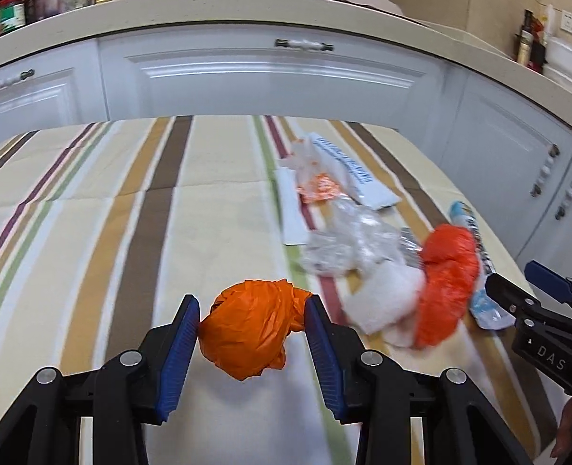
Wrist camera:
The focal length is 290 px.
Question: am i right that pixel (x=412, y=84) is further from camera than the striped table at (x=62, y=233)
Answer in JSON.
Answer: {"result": true}

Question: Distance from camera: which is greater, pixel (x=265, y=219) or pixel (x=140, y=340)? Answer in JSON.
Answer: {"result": "pixel (x=265, y=219)"}

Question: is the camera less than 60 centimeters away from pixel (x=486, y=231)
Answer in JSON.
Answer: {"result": true}

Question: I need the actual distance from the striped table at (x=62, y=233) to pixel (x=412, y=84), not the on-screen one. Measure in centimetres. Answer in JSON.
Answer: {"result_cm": 75.4}

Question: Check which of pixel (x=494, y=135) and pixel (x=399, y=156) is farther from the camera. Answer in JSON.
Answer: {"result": "pixel (x=494, y=135)"}

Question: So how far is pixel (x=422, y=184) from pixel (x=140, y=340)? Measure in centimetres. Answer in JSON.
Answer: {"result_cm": 35.2}

